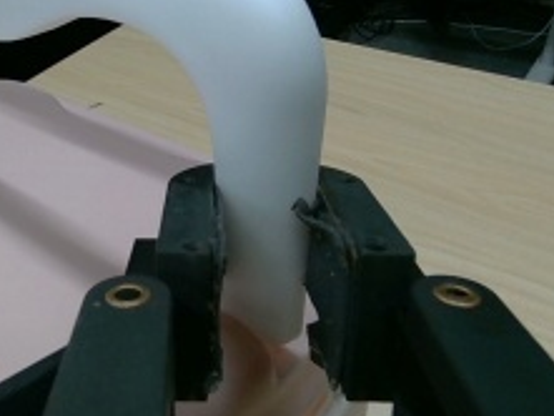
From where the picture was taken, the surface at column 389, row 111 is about 48.8 cm away.
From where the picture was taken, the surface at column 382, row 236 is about 8.1 cm away.
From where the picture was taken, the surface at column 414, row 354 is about 7.3 cm away.
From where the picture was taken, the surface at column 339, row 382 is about 8.4 cm away.
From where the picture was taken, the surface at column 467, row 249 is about 36.9 cm away.
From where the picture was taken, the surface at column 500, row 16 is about 194.3 cm away.
